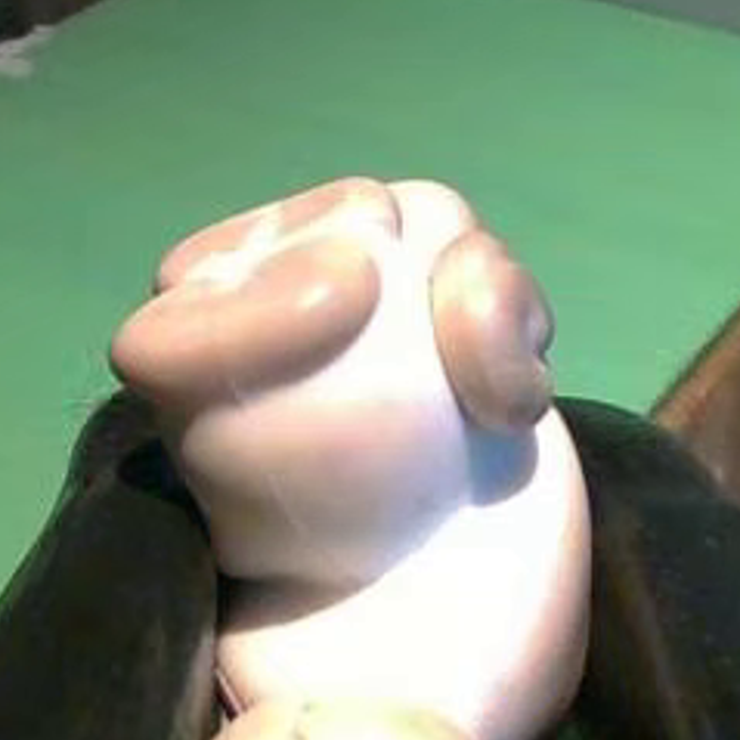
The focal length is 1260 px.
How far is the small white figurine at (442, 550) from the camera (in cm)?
7.4
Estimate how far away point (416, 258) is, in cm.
7.6
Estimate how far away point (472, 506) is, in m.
0.073
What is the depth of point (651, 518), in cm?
7.2
